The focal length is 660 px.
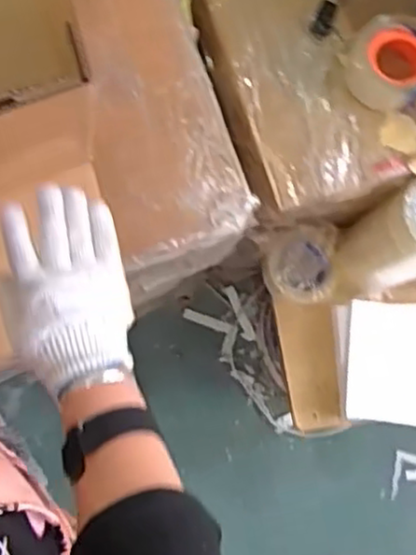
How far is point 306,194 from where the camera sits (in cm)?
80.8

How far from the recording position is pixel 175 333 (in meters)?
1.49

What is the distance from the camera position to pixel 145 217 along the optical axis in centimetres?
70.4

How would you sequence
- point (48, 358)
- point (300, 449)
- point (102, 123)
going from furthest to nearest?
point (300, 449), point (102, 123), point (48, 358)

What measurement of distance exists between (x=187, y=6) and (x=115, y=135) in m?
0.25

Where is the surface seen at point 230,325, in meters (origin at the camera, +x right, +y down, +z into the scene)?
(0.047, 0.103, 1.498)

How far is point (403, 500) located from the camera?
1.53 m

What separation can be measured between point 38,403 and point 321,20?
947 mm

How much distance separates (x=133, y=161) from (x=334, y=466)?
1.01 metres

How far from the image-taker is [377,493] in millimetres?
1527

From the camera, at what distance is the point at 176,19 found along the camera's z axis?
761 millimetres

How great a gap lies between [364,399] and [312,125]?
43.2cm

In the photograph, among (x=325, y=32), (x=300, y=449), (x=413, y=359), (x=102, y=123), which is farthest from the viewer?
(x=300, y=449)

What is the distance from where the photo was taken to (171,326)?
4.865 feet

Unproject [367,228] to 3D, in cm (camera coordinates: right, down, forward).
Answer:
(22.7, -7.3, 97.1)

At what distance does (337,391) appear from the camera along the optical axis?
1.07m

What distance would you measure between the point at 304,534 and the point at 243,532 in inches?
5.25

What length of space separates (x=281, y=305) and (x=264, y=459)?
1.720 feet

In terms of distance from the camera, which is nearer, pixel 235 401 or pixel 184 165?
pixel 184 165

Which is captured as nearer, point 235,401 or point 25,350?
point 25,350

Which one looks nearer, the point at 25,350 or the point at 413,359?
the point at 25,350

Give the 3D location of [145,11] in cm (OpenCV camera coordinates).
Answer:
(-7.2, -31.3, 74.2)

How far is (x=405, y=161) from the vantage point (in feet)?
2.70
